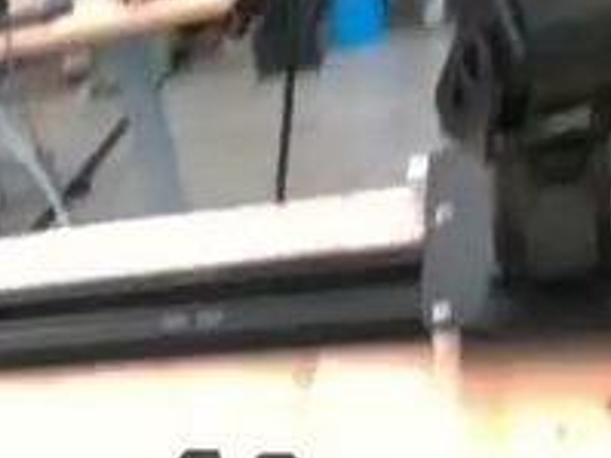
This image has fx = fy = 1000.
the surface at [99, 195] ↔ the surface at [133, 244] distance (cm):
273
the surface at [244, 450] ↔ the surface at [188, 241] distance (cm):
22
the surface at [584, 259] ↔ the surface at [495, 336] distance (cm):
5
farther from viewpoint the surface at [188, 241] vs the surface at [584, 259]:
surface at [188, 241]
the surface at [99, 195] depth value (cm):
330
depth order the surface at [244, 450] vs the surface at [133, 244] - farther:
surface at [133, 244]
